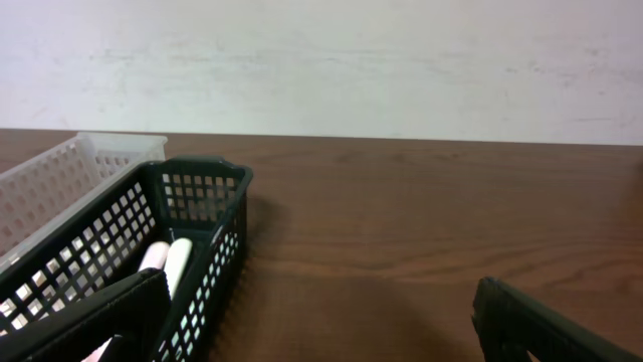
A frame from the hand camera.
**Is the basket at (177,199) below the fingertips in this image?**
No.

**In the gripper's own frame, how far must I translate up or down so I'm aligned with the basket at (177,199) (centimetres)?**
Move 10.0 cm down.

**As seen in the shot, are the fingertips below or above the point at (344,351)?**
In the shot, the fingertips are above the point at (344,351).

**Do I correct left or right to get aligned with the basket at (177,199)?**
That's left.

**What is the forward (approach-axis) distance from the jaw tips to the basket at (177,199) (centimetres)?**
The basket at (177,199) is 24.9 cm ahead.

